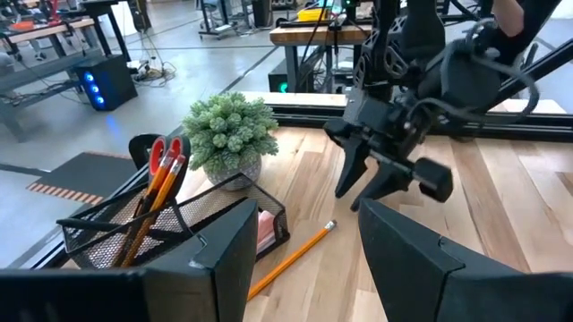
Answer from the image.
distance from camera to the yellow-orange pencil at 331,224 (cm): 38.4
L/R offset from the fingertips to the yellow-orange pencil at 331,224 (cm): 4.6 right
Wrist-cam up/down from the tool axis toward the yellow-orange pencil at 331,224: down
